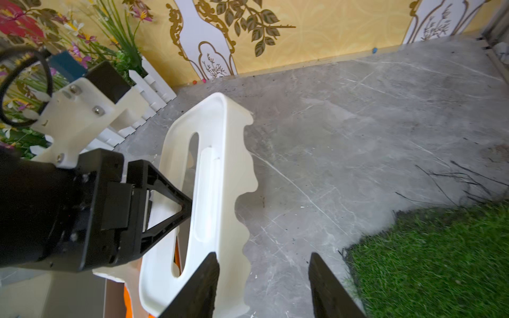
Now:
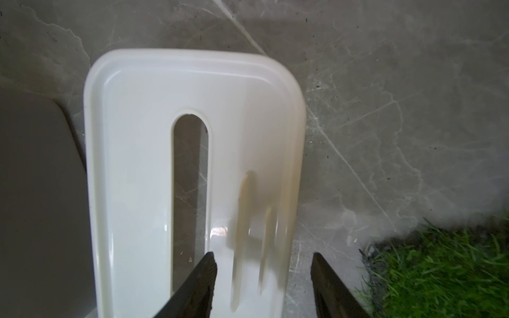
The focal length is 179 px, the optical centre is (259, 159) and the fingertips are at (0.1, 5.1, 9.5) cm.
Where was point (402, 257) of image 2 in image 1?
[356, 249]
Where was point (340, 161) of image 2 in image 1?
[321, 212]
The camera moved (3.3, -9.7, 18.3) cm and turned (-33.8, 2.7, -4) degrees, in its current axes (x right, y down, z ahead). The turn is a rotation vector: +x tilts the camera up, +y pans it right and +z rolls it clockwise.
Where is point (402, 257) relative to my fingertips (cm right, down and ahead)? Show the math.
In image 1: (356, 249)
Lens distortion: small
With the camera's turn undone = (356, 249) rotated by (33.8, -2.7, 4) degrees = (333, 141)
Disparity in y = 141 - 257 = -116 px
Pixels from centre = 141 - 159 = -18 px
Depth = (focal length * move down - pixels from centre * move ahead) / disparity = (179 * (-9.7) - (-18) * 18.3) / (-116) = (-1736.3 - (-329.4)) / (-116) = -1406.9 / (-116) = 12.1 cm
Right of the camera: about 9.6 cm
Down from the camera: about 6.1 cm
Offset = (right, down, depth) - fingertips = (9.6, 6.1, 12.1) - (0.1, 5.1, 9.5) = (9.5, 1.0, 2.6) cm
Would closing now pinch that exact spot? no
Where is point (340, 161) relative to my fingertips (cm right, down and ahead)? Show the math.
In image 1: (321, 212)
Lens distortion: small, but non-square pixels can throw off triangulation
Depth: about 13.0 cm
Right of the camera = (x - centre x) * depth / focal length = (340 - 259) * 13.0 / 179 = 5.9 cm
Down from the camera = (y - centre y) * depth / focal length = (161 - 159) * 13.0 / 179 = 0.1 cm
Offset = (right, down, depth) - fingertips = (5.9, 0.1, 13.0) - (0.1, 5.1, 9.5) = (5.8, -5.0, 3.5) cm
Would closing now pinch that exact spot? no
